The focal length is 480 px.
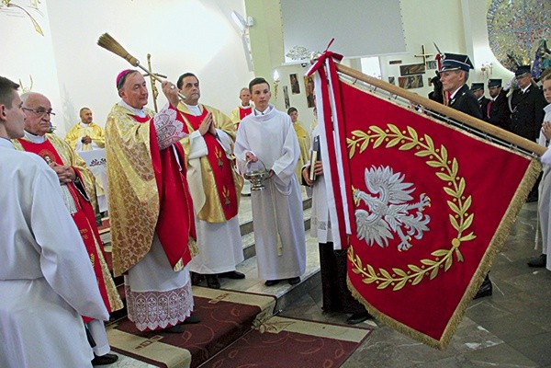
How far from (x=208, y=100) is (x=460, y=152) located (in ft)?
24.7

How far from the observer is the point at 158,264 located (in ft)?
11.2

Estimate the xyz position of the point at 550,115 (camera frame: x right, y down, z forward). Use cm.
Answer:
(252, -63, 436)

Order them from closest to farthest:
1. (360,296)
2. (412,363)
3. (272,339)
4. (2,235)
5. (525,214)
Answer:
(2,235) → (360,296) → (412,363) → (272,339) → (525,214)

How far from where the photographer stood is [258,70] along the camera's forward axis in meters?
8.80

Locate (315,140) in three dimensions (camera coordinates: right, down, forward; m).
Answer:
(0.32, -0.34, 3.76)

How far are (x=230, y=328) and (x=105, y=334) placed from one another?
978 millimetres

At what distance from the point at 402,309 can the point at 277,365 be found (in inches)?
59.9

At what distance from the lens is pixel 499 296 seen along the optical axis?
163 inches

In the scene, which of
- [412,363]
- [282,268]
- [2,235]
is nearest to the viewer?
[2,235]

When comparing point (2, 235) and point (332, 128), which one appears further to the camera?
point (332, 128)

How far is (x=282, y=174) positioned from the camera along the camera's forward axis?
4.30m

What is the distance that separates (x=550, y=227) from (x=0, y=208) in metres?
4.04

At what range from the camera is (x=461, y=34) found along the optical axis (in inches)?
521

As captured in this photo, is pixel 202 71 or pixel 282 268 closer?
pixel 282 268

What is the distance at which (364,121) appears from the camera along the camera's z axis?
2.13 metres

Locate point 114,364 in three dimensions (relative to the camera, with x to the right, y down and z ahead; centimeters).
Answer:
(-108, 121, 319)

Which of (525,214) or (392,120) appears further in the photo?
(525,214)

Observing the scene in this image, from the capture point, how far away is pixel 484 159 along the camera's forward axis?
190 centimetres

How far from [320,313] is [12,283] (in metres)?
2.83

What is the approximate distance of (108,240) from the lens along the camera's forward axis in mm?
5738

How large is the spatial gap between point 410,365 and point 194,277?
8.00 ft

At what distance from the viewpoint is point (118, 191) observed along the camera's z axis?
3389 millimetres
